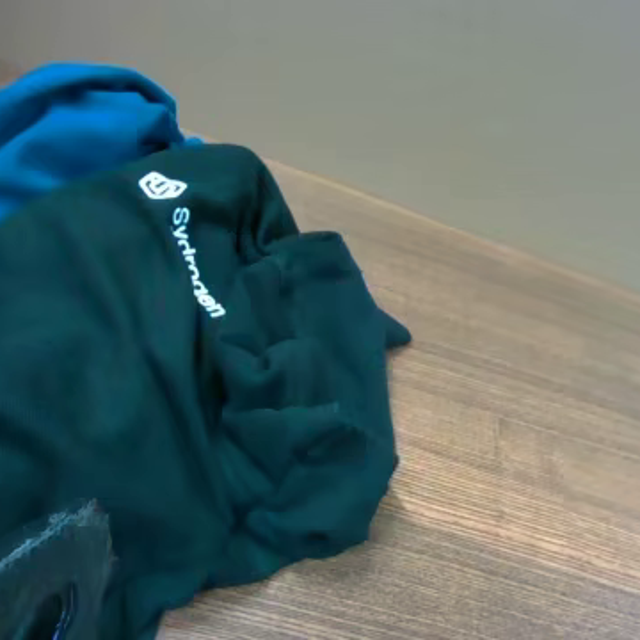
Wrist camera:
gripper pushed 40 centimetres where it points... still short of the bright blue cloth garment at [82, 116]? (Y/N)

N.

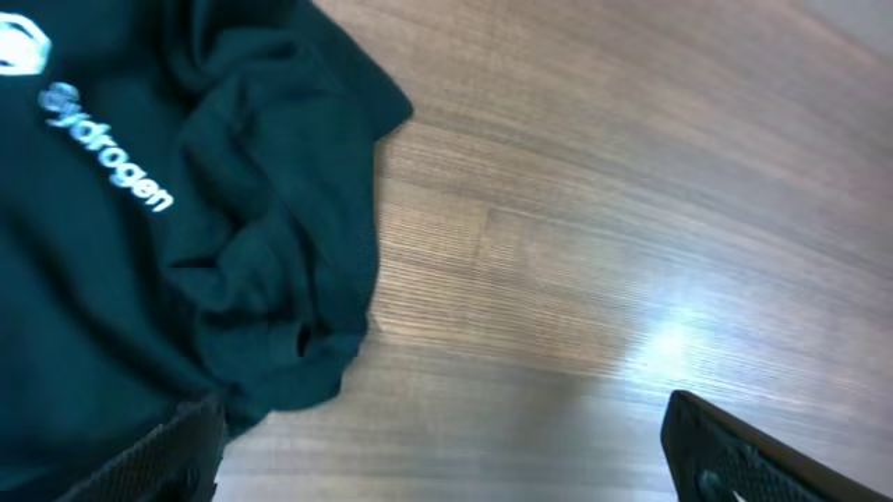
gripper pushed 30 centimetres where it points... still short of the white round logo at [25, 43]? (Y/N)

N.

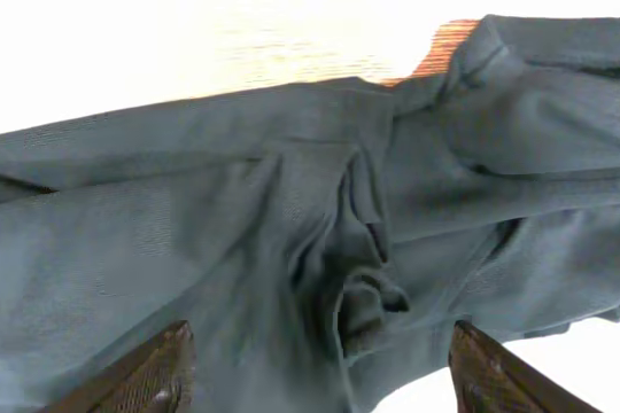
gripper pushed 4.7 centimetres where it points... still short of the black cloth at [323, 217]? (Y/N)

Y.

